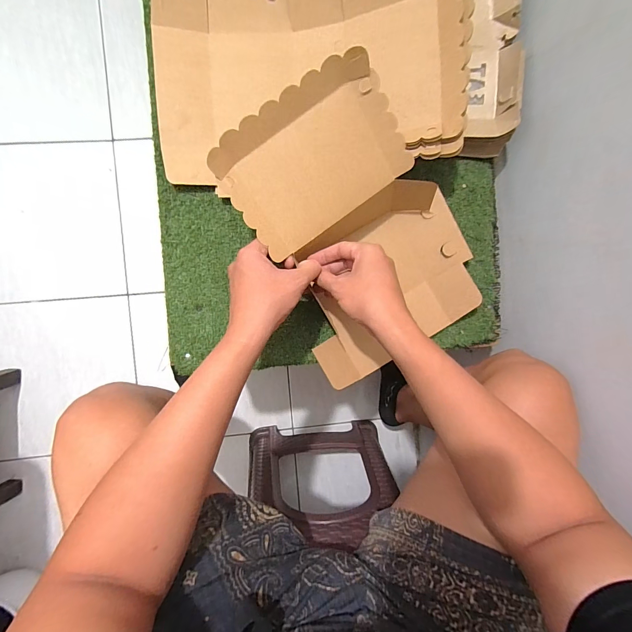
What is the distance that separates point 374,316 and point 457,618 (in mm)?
339

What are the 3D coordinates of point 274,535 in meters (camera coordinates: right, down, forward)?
(-0.055, 0.288, 0.443)

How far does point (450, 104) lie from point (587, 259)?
0.844 ft

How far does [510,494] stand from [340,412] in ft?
2.163

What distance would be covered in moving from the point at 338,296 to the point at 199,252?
0.771ft

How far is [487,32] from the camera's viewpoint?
1.599 ft

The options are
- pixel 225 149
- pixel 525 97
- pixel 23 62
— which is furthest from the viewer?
pixel 23 62

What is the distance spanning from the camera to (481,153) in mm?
517

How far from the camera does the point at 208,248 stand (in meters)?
0.495

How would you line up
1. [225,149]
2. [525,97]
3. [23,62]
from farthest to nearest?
[23,62], [525,97], [225,149]

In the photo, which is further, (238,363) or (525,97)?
(525,97)

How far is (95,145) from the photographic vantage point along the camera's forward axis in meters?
0.883

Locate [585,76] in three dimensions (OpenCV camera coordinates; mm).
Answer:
(310, -275, 390)

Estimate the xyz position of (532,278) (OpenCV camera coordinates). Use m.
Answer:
(0.319, -0.056, 0.498)

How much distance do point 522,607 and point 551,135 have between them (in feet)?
1.822

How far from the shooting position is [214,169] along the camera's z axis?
37.7 cm

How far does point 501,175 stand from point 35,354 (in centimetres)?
113.7

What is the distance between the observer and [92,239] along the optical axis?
2.954ft

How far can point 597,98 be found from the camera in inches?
14.86

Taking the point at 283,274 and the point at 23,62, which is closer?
the point at 283,274

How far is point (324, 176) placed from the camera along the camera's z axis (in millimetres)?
419

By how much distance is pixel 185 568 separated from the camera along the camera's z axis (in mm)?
340

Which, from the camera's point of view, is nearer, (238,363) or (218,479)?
(238,363)
